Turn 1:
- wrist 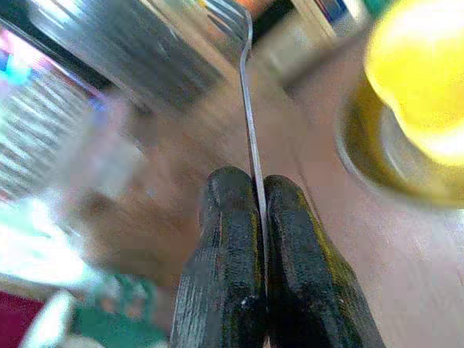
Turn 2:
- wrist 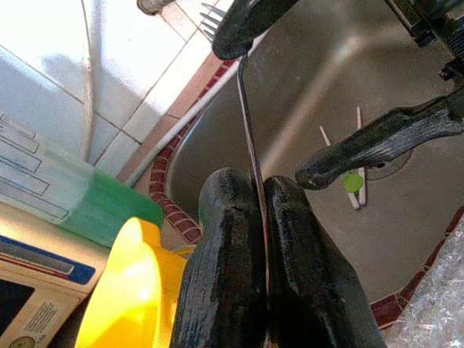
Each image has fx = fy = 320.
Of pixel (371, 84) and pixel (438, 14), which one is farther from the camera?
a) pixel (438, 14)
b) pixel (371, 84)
b)

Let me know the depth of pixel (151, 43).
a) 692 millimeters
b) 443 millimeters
b)

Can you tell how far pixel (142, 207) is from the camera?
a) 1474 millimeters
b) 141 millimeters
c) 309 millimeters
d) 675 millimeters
c)

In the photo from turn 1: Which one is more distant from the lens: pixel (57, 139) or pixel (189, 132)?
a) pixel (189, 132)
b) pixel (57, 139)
a)

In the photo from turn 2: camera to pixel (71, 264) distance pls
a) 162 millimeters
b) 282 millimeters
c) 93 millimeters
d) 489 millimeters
b)

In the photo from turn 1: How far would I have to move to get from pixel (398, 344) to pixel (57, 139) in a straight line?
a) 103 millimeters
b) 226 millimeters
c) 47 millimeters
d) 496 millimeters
b)

